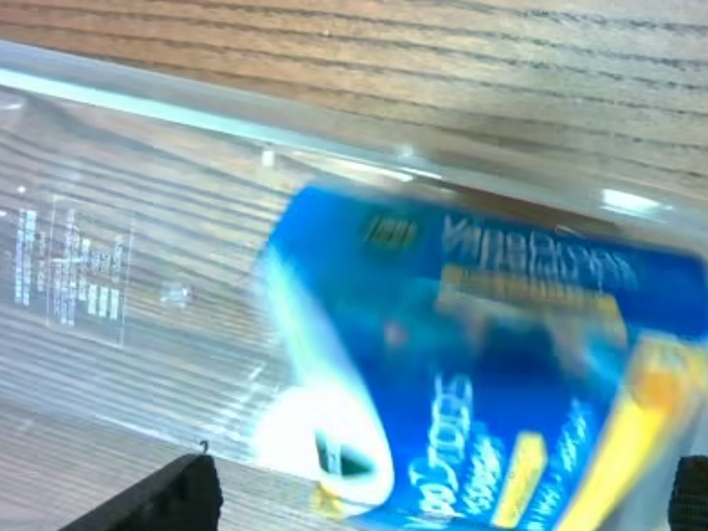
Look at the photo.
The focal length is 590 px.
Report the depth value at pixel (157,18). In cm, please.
Depth: 19.9 cm.

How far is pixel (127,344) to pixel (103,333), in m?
Around 0.010 m.

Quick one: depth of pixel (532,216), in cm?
Around 17.7 cm.

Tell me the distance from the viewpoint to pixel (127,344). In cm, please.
The depth is 22.2 cm.

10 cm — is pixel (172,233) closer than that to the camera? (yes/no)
no

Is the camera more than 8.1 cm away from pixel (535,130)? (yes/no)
yes

